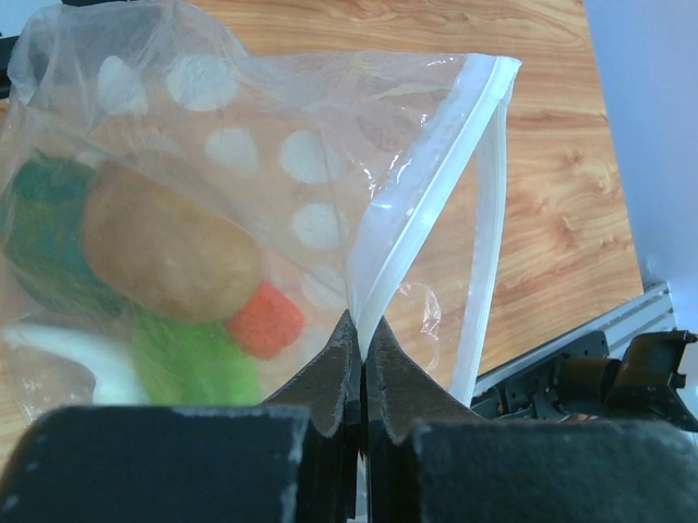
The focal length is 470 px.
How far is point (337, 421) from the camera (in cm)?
7.1
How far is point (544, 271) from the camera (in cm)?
54.0
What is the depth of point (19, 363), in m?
0.256
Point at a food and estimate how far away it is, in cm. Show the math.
Position in the image: (171, 255)
Edges: (99, 170), (226, 317)
Apparent span = sqrt((226 - 99)^2 + (317 - 170)^2) = 194 px
True span: about 9.4 cm
Distance = focal length * true span / apparent span = 470 * 9.4 / 194 = 22.8 cm
